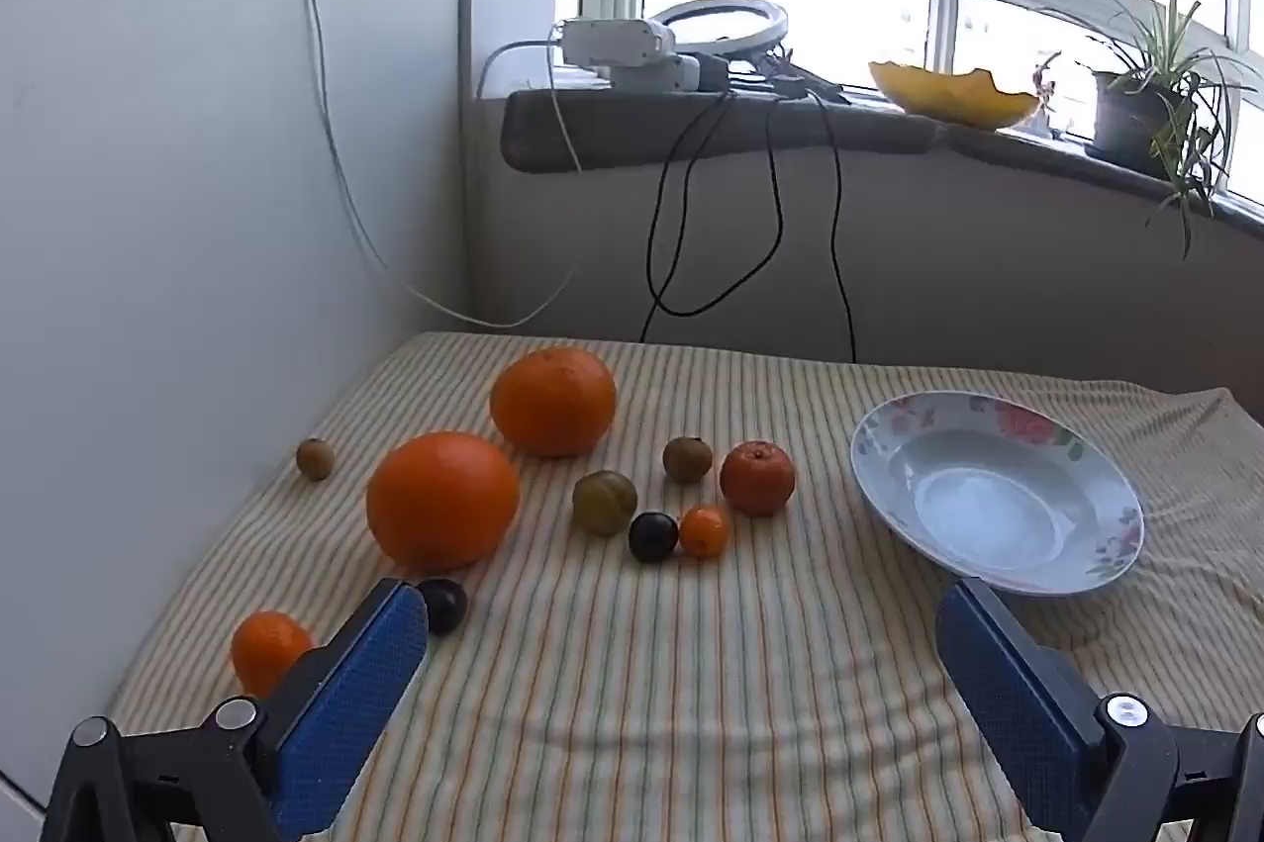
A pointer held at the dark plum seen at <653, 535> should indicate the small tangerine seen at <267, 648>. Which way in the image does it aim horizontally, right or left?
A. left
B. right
A.

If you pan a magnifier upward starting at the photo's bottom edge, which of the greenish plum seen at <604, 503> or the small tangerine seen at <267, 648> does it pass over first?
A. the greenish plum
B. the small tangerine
B.

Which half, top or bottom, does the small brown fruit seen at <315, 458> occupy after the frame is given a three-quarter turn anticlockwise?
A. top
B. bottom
A.

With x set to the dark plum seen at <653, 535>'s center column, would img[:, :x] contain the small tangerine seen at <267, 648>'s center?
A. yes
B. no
A.

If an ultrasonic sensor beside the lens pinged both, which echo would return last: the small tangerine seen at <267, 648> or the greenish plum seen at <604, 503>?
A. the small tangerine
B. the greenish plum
B.

